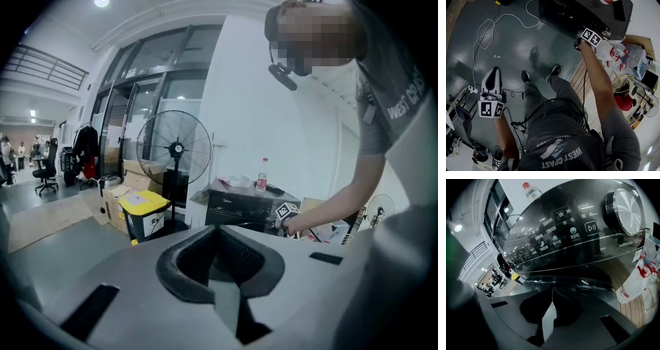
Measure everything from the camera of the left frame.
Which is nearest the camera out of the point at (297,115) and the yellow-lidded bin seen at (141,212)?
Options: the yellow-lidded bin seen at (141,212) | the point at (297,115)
the yellow-lidded bin seen at (141,212)
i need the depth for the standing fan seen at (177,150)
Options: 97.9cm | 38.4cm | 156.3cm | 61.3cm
97.9cm
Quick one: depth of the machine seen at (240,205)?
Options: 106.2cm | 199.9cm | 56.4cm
56.4cm
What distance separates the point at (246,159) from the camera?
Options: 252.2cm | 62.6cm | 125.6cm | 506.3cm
125.6cm
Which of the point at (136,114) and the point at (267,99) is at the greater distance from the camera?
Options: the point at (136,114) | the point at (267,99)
the point at (136,114)
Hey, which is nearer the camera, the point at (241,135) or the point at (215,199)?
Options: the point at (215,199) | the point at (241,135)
the point at (215,199)
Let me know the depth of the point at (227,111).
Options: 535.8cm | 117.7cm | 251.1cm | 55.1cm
117.7cm
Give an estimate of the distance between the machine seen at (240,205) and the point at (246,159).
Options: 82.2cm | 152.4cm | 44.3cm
82.2cm
